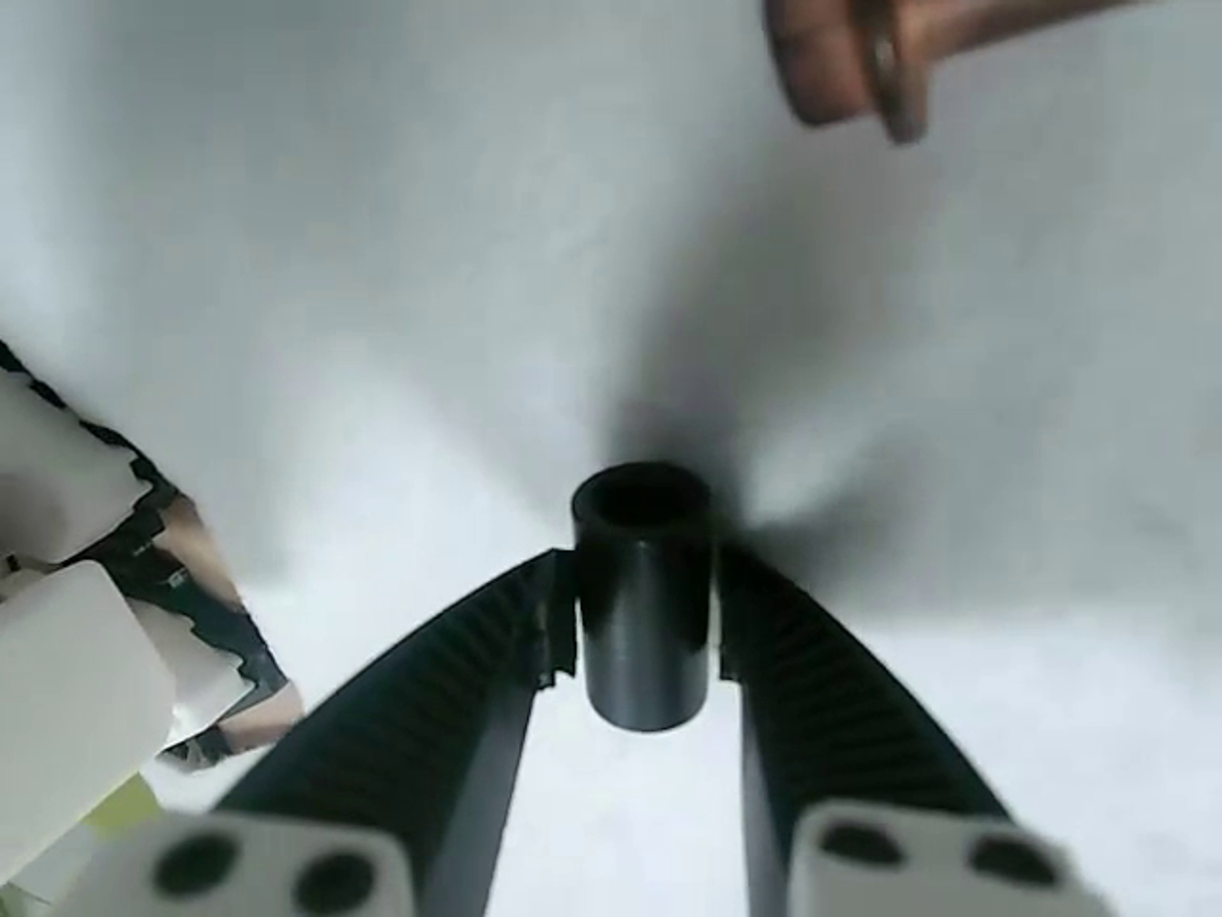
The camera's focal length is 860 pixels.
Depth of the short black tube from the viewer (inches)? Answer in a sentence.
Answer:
It's 4.8 in away.
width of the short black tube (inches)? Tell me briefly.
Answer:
Roughly 0.8 in.
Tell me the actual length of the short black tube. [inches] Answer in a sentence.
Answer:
I'd put the short black tube at 1.7 in.
